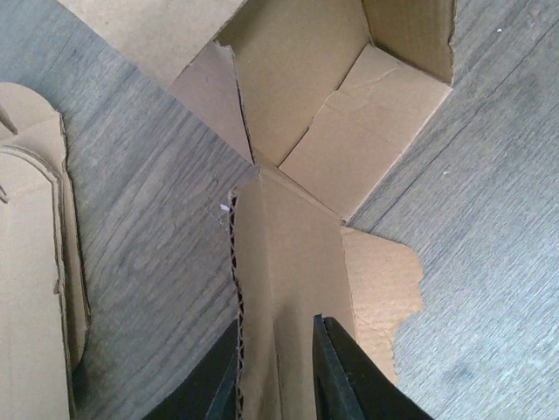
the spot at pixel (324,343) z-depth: 7.9 centimetres
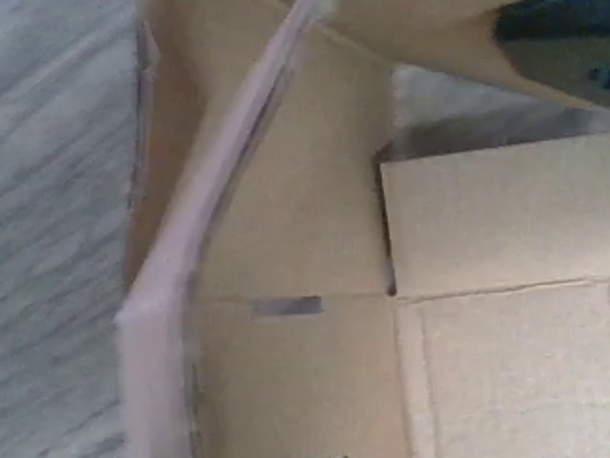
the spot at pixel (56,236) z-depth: 22.6 centimetres
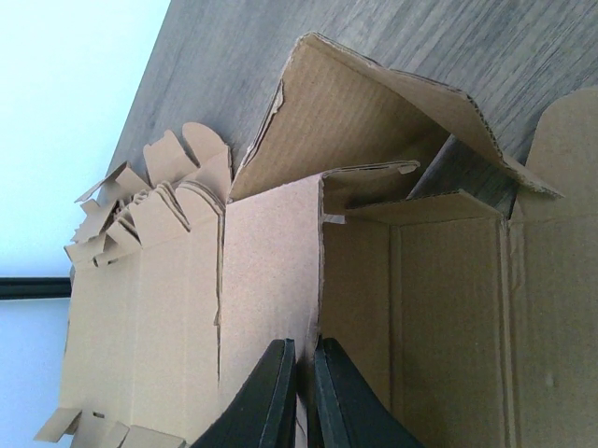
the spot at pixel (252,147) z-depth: 12.9 centimetres
